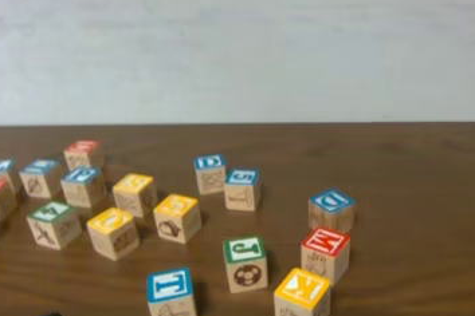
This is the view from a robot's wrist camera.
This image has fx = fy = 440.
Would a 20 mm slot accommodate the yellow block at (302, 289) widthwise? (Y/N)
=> N.
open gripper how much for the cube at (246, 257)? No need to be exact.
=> 30 mm.
